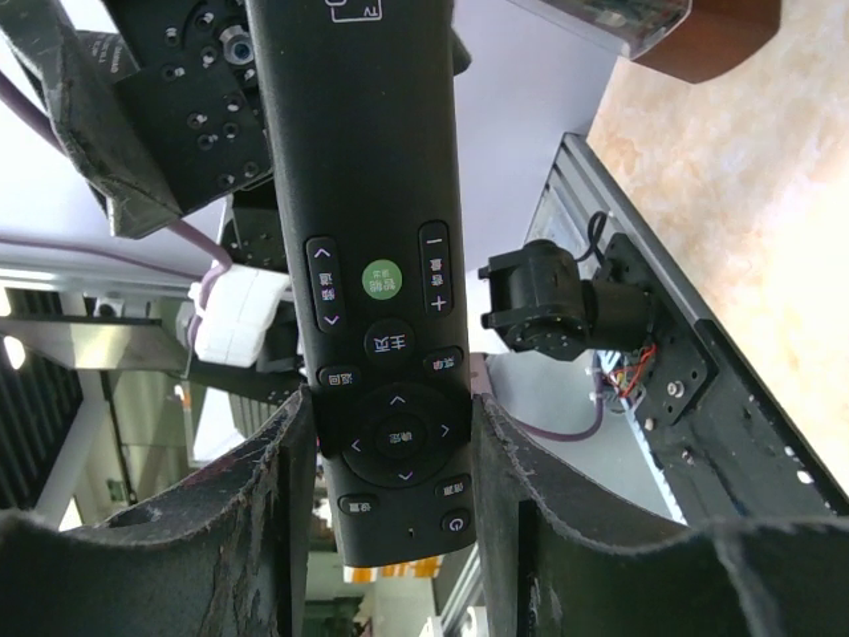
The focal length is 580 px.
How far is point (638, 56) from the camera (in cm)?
45.4
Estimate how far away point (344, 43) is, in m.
0.107
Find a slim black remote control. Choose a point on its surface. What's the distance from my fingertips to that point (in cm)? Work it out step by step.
Where the fingertips would meet: pixel (397, 401), depth ≈ 14.9 cm
Slim black remote control: pixel (352, 53), depth ≈ 10.8 cm
Ahead = object depth - fingertip depth = 10.8 - 14.9 = -4.1 cm
Right of the fingertips ≈ -0.7 cm
Down from the fingertips ≈ -7.1 cm
Total distance = √(ahead² + right² + down²) = √((-4.1)² + (-0.7)² + (-7.1)²) = 8.2 cm
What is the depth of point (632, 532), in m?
0.065
